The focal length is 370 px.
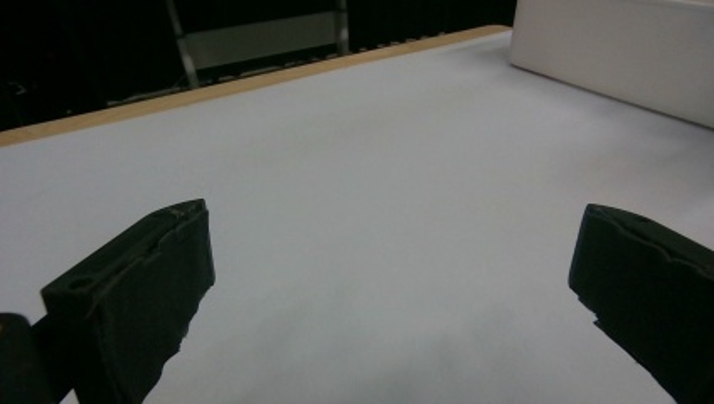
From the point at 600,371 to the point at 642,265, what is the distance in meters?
0.12

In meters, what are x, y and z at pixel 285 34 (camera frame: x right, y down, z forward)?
(-0.338, -0.794, 1.717)

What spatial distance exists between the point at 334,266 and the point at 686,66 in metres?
0.36

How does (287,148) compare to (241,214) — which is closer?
(241,214)

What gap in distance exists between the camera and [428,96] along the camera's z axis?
0.39 meters

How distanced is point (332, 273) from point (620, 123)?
31.4cm

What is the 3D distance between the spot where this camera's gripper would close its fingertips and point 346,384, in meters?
0.09

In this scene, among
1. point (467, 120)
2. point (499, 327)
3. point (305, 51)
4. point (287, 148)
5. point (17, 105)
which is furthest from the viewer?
point (305, 51)

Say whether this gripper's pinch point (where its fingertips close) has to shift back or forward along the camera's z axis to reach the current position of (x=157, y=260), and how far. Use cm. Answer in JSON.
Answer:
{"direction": "back", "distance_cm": 4.9}

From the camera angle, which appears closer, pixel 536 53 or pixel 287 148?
pixel 287 148

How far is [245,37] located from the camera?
1635 millimetres

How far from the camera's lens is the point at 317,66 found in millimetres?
528

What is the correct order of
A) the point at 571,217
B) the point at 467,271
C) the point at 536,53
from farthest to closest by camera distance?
the point at 536,53
the point at 571,217
the point at 467,271

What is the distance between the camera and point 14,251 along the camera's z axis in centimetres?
22.4

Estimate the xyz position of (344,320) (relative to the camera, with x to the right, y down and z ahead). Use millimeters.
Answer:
(-6, 59, 184)

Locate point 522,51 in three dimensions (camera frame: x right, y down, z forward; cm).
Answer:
(19.9, -18.2, 43.7)

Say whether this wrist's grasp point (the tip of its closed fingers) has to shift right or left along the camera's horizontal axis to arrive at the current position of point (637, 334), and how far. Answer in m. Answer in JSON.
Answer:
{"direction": "right", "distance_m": 0.048}

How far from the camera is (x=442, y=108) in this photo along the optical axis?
0.37 metres

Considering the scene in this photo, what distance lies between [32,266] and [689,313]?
29.2 cm

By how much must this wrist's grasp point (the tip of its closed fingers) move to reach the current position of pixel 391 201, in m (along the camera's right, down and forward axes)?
(0.014, -0.009, 0.144)

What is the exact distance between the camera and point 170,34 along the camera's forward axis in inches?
58.43

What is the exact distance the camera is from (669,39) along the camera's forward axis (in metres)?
0.32

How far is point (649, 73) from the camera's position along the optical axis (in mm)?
344

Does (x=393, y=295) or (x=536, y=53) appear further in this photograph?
(x=536, y=53)

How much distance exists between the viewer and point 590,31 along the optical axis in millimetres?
369

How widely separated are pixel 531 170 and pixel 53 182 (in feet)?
1.22

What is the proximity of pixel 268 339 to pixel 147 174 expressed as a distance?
18.9 cm
